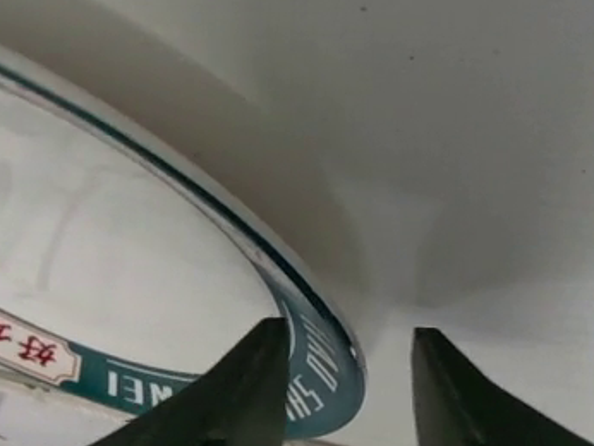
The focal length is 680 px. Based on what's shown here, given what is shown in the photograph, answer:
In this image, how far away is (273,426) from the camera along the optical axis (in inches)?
4.63

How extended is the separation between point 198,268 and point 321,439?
0.409ft

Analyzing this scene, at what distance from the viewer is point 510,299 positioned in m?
0.133

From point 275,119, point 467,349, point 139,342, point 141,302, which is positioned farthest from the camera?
point 139,342

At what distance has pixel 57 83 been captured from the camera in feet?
0.385

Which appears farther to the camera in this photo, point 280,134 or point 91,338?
point 91,338

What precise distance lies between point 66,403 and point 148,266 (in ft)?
0.608

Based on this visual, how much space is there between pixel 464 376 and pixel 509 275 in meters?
0.030

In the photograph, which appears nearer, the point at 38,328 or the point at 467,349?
the point at 467,349

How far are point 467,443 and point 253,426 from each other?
3.2 centimetres

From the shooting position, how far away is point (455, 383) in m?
0.102

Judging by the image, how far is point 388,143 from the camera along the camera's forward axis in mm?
108

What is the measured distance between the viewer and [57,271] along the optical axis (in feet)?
0.627

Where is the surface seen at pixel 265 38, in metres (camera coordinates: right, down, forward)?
(-0.004, -0.027, 0.099)

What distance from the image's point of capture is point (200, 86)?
0.112 meters

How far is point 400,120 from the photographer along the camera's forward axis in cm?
10.3

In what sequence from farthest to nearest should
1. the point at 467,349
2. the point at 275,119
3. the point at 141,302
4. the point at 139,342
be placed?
the point at 139,342 → the point at 141,302 → the point at 467,349 → the point at 275,119

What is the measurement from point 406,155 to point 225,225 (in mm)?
40

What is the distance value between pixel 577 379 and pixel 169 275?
0.101m

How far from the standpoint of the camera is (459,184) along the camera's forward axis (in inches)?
4.33

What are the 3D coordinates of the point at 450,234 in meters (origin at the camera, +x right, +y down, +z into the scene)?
(0.028, 0.002, 0.122)

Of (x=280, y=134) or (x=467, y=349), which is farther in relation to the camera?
(x=467, y=349)

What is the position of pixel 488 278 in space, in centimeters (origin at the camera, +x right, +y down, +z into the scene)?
(3.8, 1.1, 13.0)
